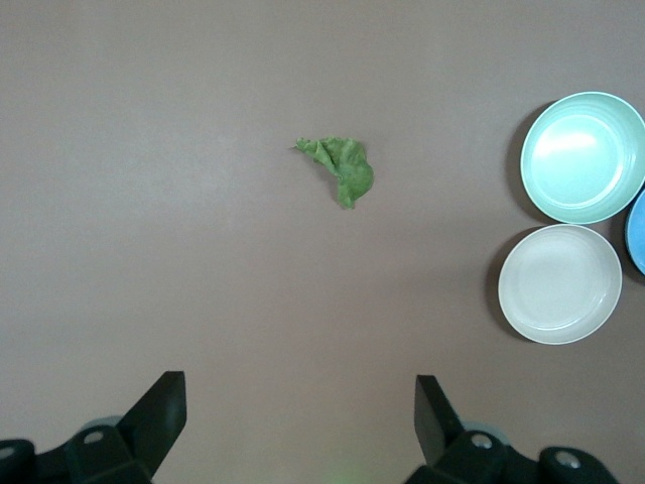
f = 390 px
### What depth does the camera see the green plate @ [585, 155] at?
Looks like 60.8 cm.

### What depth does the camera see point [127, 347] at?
Looks like 66.1 cm.

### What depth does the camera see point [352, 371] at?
Looks like 66.7 cm.

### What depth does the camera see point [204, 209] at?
Looks like 62.7 cm.

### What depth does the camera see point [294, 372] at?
Looks like 66.7 cm.

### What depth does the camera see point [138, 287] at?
Looks like 64.6 cm.

